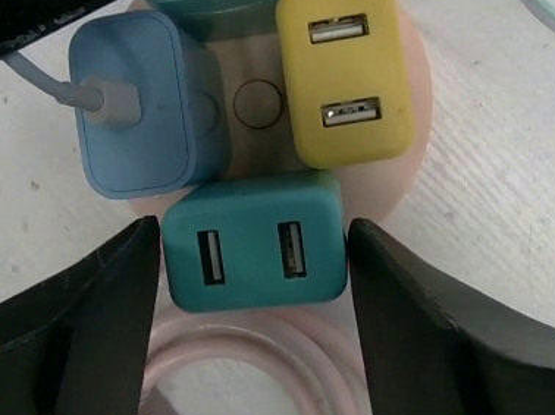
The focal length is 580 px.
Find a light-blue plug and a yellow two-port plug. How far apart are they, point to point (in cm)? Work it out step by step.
Light-blue plug: at (146, 103), depth ≈ 13.1 cm
Yellow two-port plug: at (345, 75), depth ≈ 12.3 cm
Difference in the image plane ≈ 4.4 cm
Depth difference = 13.1 − 12.3 = 0.8 cm
Distance = √(difference in the image plane² + depth difference²) = √(4.4² + 0.8²) = 4.5 cm
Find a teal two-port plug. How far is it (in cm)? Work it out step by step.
Location: (254, 244)
Edges: (165, 252), (344, 234)
Apparent size = √((344 − 165)² + (252 − 234)²) = 180 px
Actual size ≈ 4.0 cm
Depth = focal length × actual size ÷ apparent size = 580 × 4.0 ÷ 180 = 12.9 cm
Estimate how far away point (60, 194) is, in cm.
20.9
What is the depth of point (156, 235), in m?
0.147
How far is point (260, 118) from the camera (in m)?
0.170
